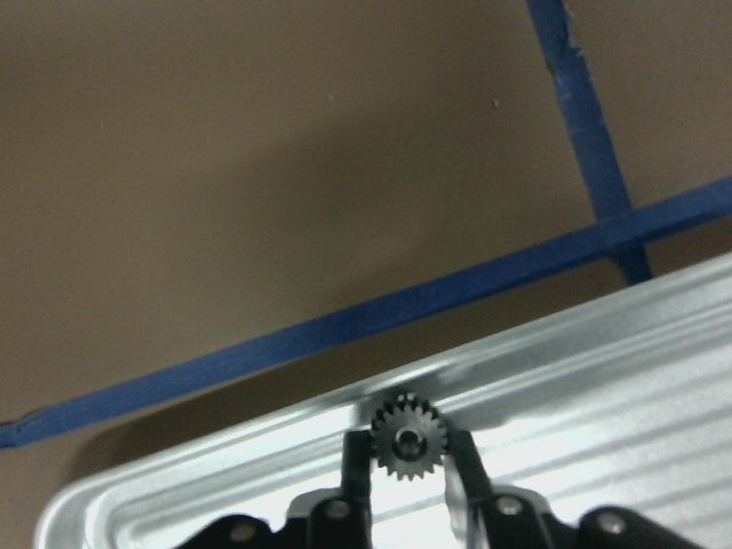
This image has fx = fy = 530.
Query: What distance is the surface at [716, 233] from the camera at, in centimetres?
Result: 14.6 cm
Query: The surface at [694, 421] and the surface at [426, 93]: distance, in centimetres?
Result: 12.1 cm
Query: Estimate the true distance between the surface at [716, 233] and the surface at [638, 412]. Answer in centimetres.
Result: 5.4 cm
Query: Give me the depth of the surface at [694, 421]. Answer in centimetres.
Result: 15.1 cm
